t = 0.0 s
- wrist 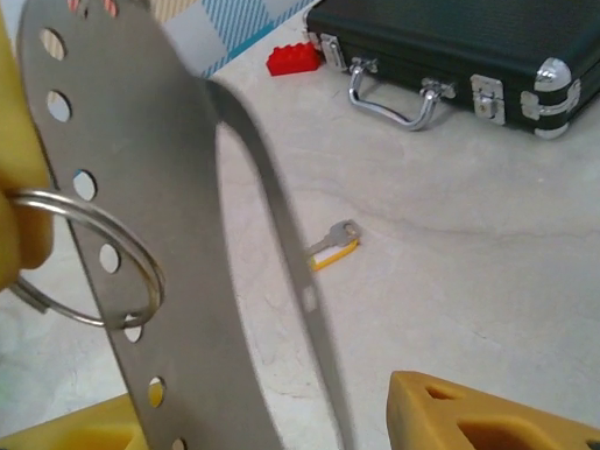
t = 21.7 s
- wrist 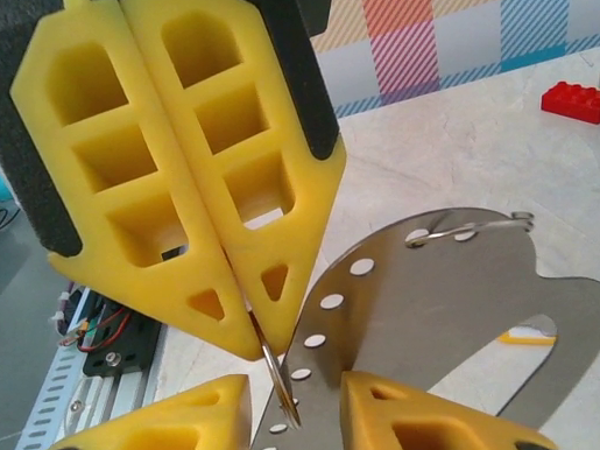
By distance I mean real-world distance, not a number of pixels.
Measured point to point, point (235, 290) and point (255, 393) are 0.317 metres apart.
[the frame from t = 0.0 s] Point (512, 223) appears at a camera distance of 0.318 metres.
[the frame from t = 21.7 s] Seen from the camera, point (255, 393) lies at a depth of 0.366 metres.
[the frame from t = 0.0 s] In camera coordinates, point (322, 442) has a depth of 0.271 metres.
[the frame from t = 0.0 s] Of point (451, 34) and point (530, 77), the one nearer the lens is point (530, 77).
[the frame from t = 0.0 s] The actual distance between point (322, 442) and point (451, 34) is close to 0.318 metres.
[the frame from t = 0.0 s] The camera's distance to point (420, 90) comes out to 0.421 metres.
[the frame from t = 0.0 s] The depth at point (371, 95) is 0.470 metres.
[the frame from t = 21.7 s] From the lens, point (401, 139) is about 0.568 metres away.
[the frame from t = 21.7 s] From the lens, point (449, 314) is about 0.103 metres away.
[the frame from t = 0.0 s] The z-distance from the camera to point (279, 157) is 0.463 metres.
